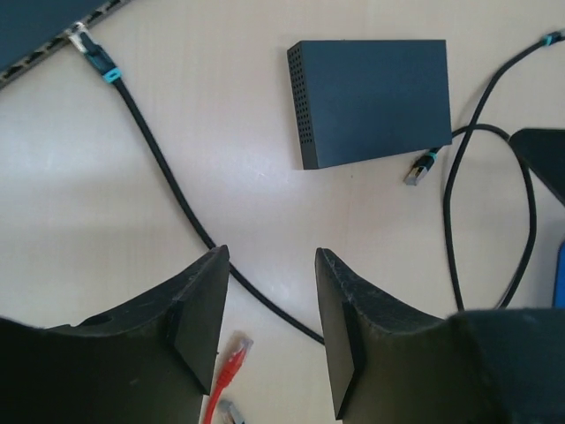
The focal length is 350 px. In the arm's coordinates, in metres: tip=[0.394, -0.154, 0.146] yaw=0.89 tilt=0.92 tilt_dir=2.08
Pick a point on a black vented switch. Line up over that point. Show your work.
Black vented switch: at (372, 99)
Going straight down, the gripper lands at: (205, 231)
Gap right in the image ~ 0.141 m
Gap up in the image ~ 0.109 m
Image right, in the arm's axes = (cos(yaw), sin(yaw)) = (cos(0.89), sin(0.89)) = (0.629, 0.777)
Image up, in the arm's axes = (-sin(yaw), cos(yaw)) = (-0.777, 0.629)
Move = gap right * image right + gap up * image up = 0.141 * (0.629, 0.777) + 0.109 * (-0.777, 0.629) = (0.004, 0.178) m
Goal = tip + move = (0.394, -0.154) + (0.004, 0.178) = (0.398, 0.024) m
Distance to move = sqrt(0.004**2 + 0.178**2) = 0.178 m
Lined up before moving (within 0.02 m)? 0.178 >= 0.02, so no
